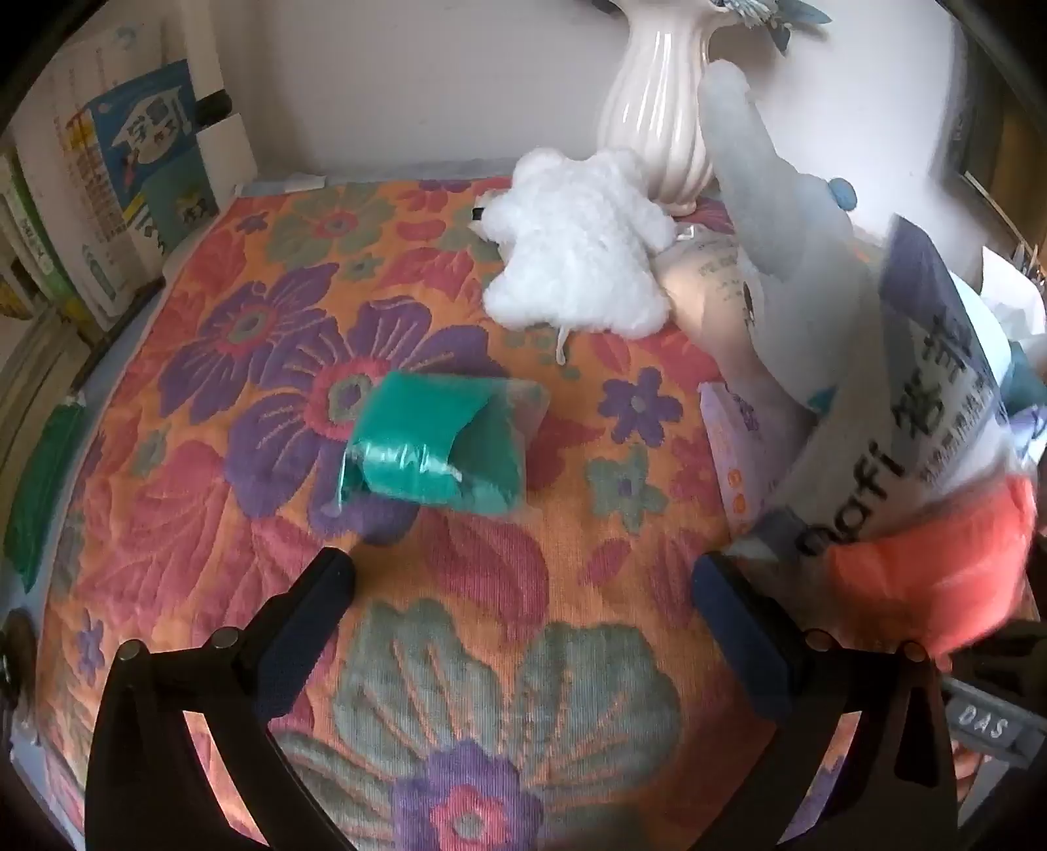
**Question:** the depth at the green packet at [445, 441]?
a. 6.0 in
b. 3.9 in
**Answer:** b.

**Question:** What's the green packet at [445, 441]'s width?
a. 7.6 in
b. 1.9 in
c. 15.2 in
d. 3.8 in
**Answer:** b.

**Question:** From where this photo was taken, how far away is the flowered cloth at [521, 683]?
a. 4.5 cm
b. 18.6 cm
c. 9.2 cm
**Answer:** c.

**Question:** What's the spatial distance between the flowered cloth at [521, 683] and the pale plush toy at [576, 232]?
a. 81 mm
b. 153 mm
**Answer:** b.

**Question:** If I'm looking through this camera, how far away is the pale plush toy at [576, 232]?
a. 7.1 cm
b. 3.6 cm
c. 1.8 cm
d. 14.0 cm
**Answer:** d.

